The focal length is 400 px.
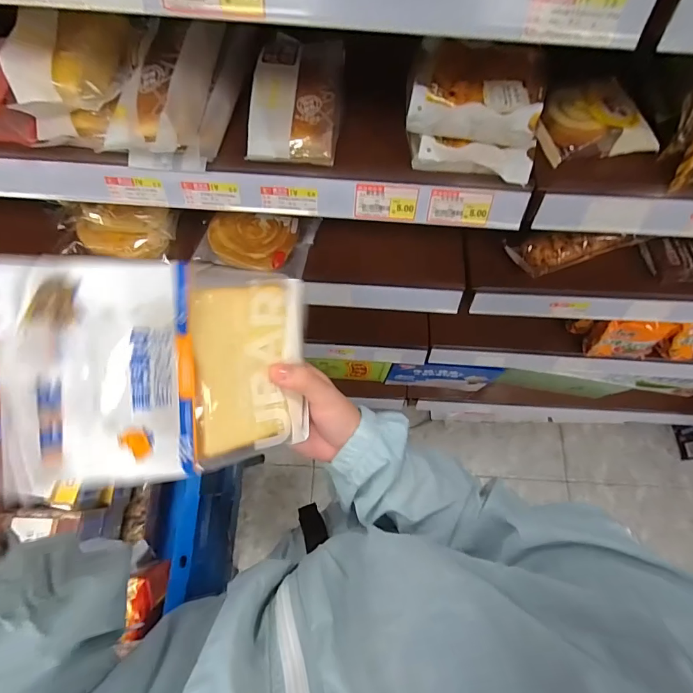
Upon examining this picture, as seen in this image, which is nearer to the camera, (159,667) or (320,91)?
(159,667)

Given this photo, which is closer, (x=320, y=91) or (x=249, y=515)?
(x=320, y=91)

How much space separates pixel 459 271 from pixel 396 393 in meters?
0.590

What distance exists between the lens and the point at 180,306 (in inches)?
8.87

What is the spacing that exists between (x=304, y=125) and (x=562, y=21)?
0.236 metres

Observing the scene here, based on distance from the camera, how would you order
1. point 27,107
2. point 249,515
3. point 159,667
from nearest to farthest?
point 159,667 → point 27,107 → point 249,515

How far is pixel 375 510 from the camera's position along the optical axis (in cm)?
32.9

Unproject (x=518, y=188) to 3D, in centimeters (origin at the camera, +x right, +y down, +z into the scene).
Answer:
(18.3, -16.7, 42.6)

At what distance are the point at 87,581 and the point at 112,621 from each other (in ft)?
0.146

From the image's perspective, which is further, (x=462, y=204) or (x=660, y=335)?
(x=660, y=335)

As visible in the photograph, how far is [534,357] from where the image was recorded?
3.096 feet

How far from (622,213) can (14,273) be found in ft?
1.870

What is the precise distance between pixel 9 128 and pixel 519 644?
1.925ft

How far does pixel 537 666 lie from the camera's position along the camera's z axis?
0.162 meters

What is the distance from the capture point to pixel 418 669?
18.3 cm

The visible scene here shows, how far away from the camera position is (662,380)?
1089mm

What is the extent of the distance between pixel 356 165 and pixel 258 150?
11.6 cm

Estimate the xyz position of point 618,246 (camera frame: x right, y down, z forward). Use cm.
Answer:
(44.6, -16.3, 66.0)

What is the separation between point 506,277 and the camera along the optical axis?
2.324 ft

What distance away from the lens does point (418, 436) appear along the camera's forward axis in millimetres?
1336

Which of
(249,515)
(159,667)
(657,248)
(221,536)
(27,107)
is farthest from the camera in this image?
(249,515)

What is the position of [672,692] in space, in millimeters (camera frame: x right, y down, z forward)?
(114, 121, 141)

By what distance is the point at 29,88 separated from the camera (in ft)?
1.232
